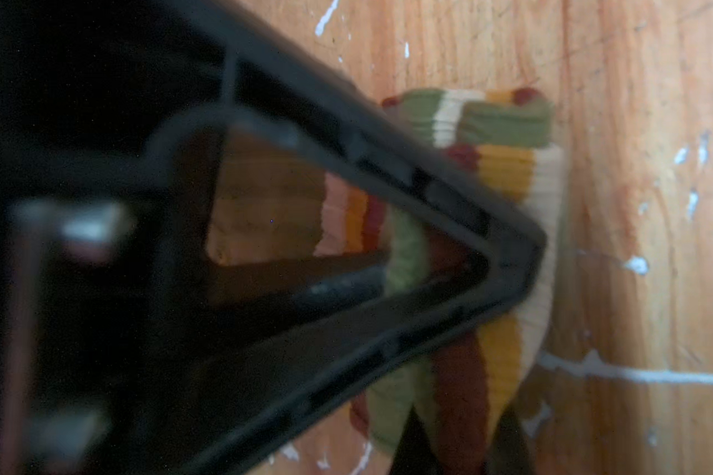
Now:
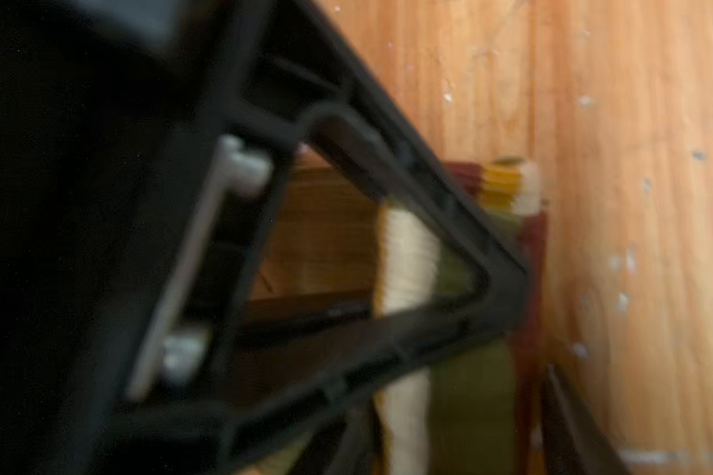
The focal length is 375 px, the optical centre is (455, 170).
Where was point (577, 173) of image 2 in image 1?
[628, 53]
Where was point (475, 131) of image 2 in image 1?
[494, 21]
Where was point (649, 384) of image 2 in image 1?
out of view
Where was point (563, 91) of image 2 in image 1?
out of view
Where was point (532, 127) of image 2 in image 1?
[567, 4]
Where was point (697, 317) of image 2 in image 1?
out of view
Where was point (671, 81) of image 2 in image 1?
out of view
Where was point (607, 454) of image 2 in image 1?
on the gripper
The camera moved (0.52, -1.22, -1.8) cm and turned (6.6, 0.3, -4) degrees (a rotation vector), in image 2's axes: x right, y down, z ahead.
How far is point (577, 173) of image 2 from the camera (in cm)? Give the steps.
In image 1: (628, 53)
Lens distortion: small, but non-square pixels can throw off triangulation
Depth by eye ≈ 10.0 cm
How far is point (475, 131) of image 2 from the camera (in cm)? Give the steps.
In image 1: (494, 21)
Lens distortion: small, but non-square pixels can throw off triangulation
Depth by eye ≈ 11.7 cm
